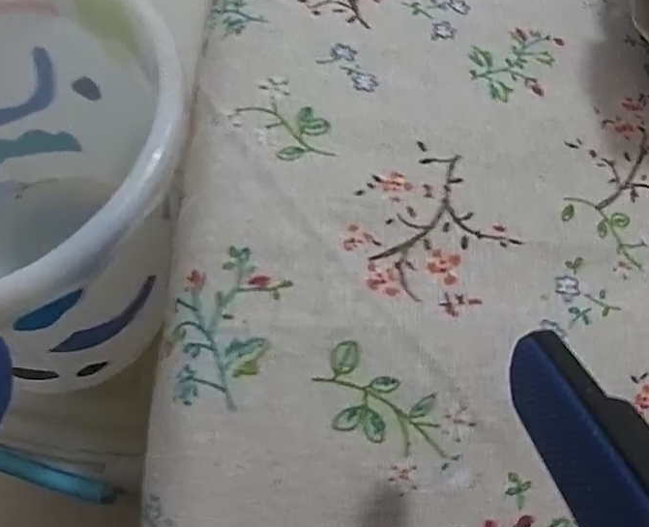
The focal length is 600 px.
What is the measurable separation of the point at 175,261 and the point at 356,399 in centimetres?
6.9

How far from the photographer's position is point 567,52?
222 mm

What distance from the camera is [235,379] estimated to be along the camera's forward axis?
15.5 centimetres

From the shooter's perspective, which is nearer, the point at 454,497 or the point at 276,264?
the point at 454,497

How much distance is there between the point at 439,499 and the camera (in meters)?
0.148

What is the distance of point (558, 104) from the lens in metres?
0.209

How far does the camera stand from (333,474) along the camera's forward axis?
14.8cm

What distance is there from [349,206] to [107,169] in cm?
24.0

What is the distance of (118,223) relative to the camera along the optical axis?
18.6 cm

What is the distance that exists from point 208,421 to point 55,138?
26.7cm

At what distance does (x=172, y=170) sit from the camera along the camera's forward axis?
0.202 m

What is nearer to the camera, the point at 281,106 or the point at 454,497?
the point at 454,497

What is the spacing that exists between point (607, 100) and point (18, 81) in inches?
11.95

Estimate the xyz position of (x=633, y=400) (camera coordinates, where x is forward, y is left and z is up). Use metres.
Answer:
(0.163, -0.095, -0.045)

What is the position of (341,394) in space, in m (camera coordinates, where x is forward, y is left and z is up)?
(0.156, -0.005, -0.035)

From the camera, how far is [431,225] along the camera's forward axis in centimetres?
18.0

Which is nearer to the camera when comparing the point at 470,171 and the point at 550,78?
the point at 470,171

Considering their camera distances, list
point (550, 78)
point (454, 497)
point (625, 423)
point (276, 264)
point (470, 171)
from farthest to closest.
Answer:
point (550, 78), point (470, 171), point (276, 264), point (454, 497), point (625, 423)

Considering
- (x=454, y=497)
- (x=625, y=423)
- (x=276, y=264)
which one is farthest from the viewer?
(x=276, y=264)

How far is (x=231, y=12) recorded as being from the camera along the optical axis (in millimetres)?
213

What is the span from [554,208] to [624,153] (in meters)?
0.045

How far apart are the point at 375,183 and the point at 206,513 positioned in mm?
109

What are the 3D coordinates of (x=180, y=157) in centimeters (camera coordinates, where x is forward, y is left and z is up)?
(20.4, 5.1, 3.7)
